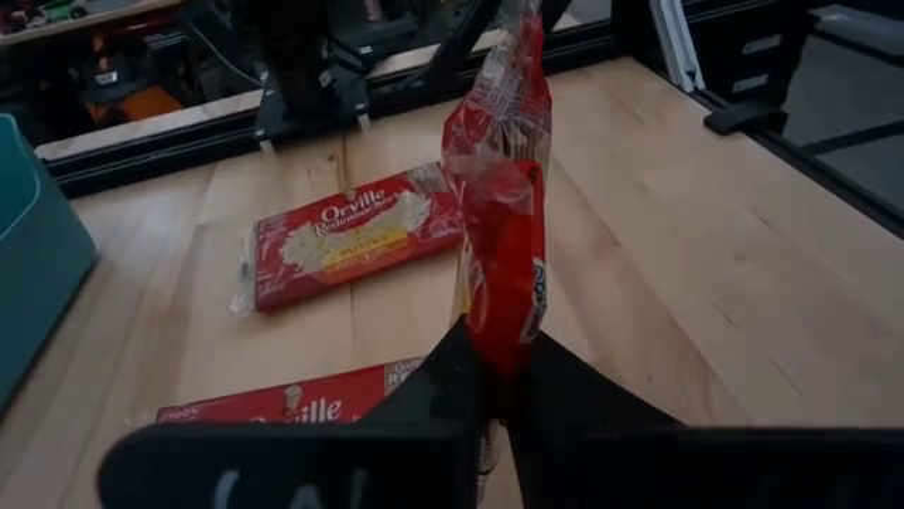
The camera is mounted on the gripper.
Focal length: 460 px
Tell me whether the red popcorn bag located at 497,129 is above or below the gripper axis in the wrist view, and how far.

0.049m up in the wrist view.

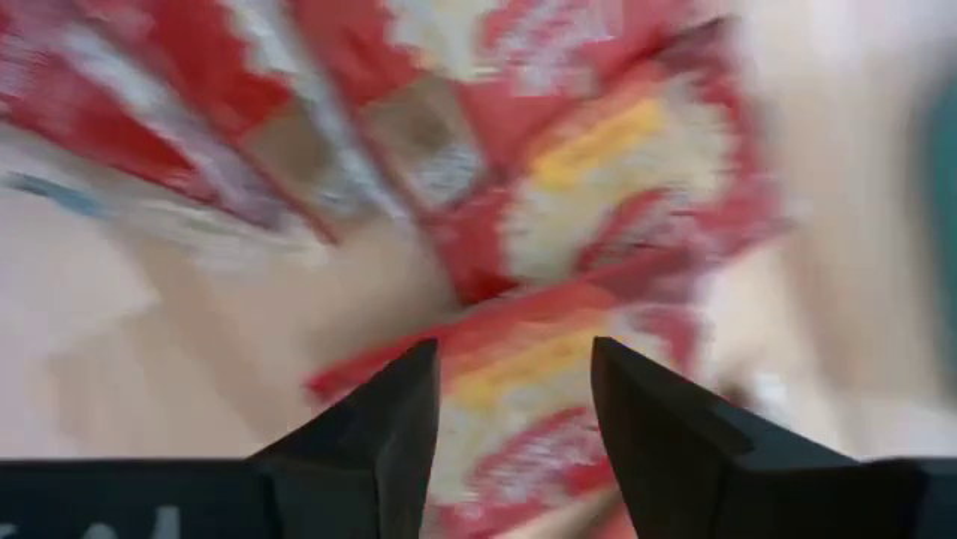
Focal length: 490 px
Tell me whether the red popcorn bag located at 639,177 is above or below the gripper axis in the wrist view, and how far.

0.021m up in the wrist view.

